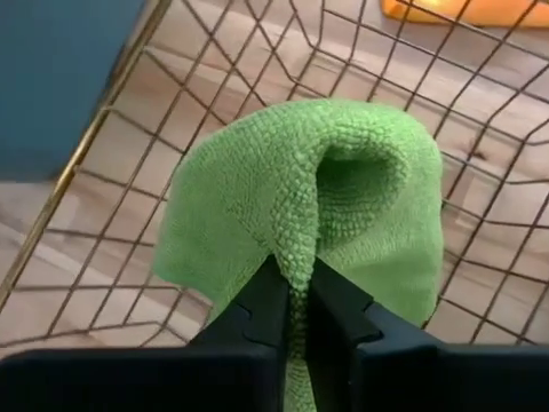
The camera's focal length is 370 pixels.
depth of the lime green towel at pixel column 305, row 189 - 92 millimetres
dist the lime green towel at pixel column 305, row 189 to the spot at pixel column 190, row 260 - 56 millimetres
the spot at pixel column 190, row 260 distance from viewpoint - 128 millimetres
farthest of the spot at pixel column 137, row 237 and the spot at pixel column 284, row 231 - The spot at pixel column 137, row 237
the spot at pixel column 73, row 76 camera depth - 243 millimetres
